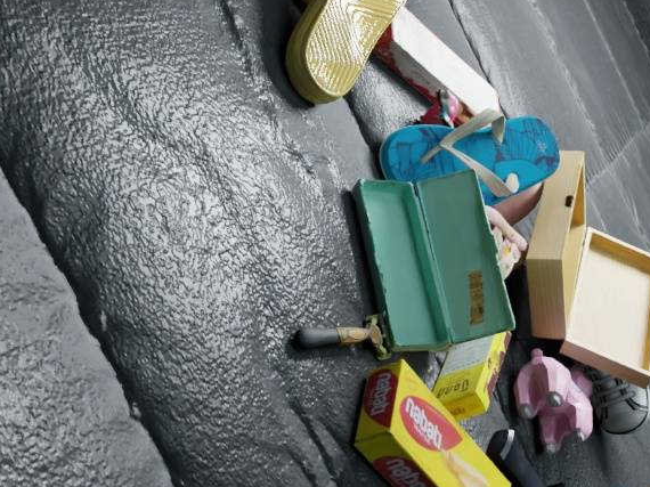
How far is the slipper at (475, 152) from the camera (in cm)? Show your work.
Edges: (381, 171), (559, 155)
Physical size parallel to the image plane ≈ 21.1 cm
Size in the image = √((559 − 381)² + (171 − 155)²) = 179 px
Focal length ≈ 1050 px
Depth = focal length × physical size ÷ size in the image = 1050 × 21.1 ÷ 179 = 123.8 cm
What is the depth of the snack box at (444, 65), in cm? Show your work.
Edges: (393, 19), (500, 110)
Physical size parallel to the image plane ≈ 18.4 cm
Size in the image = √((500 − 393)² + (110 − 19)²) = 140 px
Depth = focal length × physical size ÷ size in the image = 1050 × 18.4 ÷ 140 = 138.0 cm
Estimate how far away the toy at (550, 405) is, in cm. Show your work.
Edges: (551, 356), (551, 453)
Physical size parallel to the image plane ≈ 11.7 cm
Size in the image = 453 − 356 = 97 px
Depth = focal length × physical size ÷ size in the image = 1050 × 11.7 ÷ 97 = 126.6 cm
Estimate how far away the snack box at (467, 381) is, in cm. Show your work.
Edges: (487, 337), (459, 420)
Physical size parallel to the image plane ≈ 9.0 cm
Size in the image = √((487 − 459)² + (420 − 337)²) = 88 px
Depth = focal length × physical size ÷ size in the image = 1050 × 9.0 ÷ 88 = 107.4 cm
